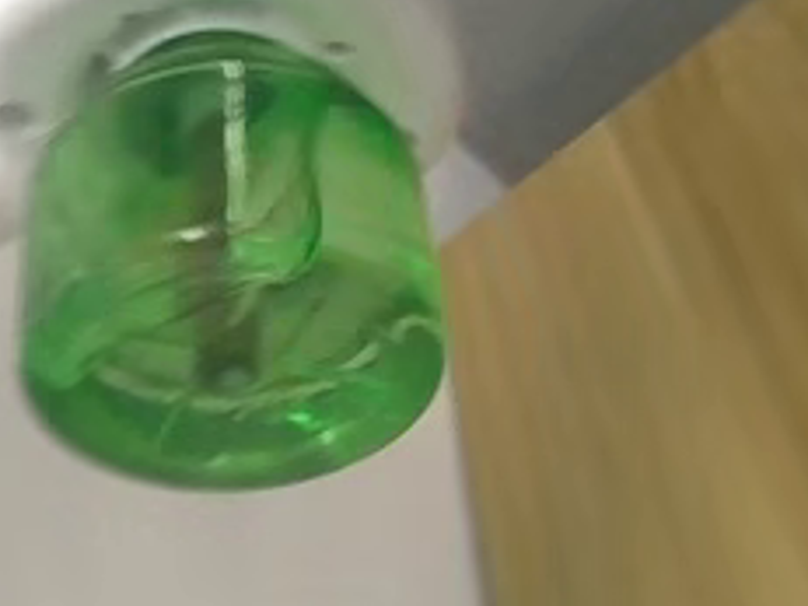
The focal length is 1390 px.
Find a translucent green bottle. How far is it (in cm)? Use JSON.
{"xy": [229, 253], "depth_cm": 13.1}
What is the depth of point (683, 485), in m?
0.456
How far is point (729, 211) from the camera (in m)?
0.515
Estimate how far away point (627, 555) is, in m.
0.459
